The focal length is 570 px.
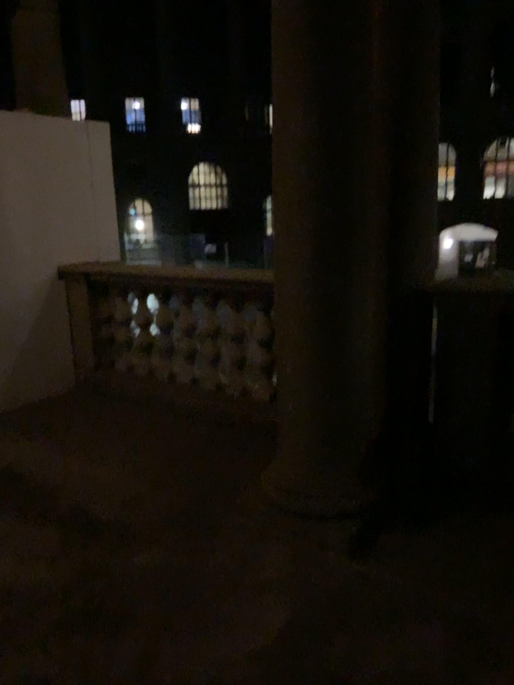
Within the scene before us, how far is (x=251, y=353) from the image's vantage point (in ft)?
11.7

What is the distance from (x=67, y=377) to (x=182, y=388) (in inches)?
46.2

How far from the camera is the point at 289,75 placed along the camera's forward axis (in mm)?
2150

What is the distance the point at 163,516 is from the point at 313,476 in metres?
0.74

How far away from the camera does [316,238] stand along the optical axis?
2234 millimetres

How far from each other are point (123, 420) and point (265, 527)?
5.64ft

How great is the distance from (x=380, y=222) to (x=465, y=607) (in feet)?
5.32

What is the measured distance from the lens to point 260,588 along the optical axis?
6.95 feet

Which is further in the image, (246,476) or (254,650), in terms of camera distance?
(246,476)

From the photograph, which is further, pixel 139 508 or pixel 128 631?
pixel 139 508

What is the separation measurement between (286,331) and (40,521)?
1437mm

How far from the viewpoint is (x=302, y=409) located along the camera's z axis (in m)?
2.40

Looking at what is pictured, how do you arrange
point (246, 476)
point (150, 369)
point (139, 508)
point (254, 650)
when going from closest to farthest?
point (254, 650) → point (139, 508) → point (246, 476) → point (150, 369)

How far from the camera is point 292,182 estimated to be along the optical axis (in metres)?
2.21

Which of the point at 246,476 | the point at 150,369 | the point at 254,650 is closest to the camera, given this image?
the point at 254,650

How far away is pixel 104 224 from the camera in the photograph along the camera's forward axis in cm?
467

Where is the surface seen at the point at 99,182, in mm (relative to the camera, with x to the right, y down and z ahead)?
(-1254, -1224, 4594)

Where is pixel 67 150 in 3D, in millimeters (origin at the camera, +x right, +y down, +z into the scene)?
(-1429, -1401, 4344)

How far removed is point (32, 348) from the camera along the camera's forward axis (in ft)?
14.2

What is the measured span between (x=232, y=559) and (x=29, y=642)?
0.78 meters

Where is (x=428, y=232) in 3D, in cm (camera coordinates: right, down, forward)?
(84, -50, 280)

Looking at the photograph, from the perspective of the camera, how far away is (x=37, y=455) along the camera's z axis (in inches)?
133
